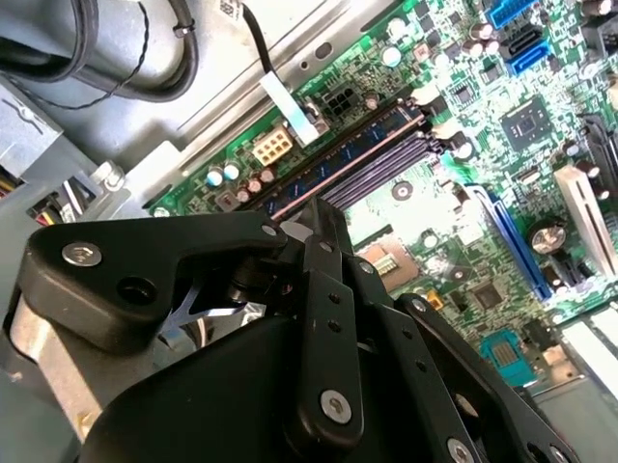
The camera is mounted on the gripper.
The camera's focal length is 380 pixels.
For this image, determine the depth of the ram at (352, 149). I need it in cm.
18.0
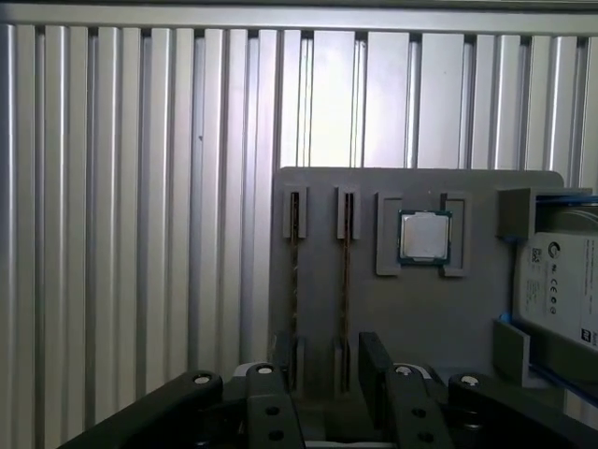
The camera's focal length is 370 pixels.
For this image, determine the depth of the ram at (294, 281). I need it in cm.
26.6
